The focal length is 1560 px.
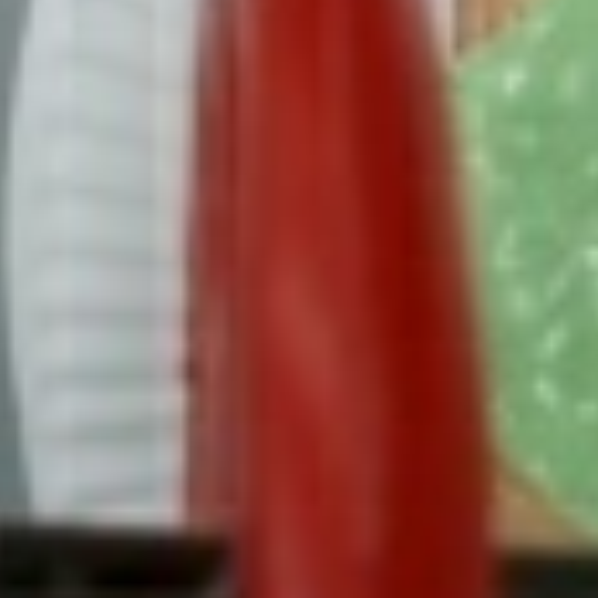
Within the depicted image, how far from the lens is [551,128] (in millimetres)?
169

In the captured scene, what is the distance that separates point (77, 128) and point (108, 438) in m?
0.04

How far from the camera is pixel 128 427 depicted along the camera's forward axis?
22.0 cm

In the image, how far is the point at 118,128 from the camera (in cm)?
21.3

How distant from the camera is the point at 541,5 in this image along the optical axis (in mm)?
169

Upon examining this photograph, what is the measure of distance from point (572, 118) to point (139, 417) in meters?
0.08

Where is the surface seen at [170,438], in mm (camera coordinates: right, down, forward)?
(-18, 20, 218)

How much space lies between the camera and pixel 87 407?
0.22 m

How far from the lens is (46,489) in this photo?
8.81 inches

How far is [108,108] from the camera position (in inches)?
8.36

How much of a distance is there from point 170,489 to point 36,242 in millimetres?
40

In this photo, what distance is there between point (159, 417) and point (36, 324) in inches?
0.88

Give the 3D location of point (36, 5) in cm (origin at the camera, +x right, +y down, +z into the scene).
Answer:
(-3.5, -3.9, 21.2)

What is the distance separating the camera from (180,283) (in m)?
0.21

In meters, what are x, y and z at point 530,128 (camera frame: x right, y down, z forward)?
(0.025, -0.018, 0.170)

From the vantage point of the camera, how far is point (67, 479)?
0.730 feet

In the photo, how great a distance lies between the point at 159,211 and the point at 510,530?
0.223ft
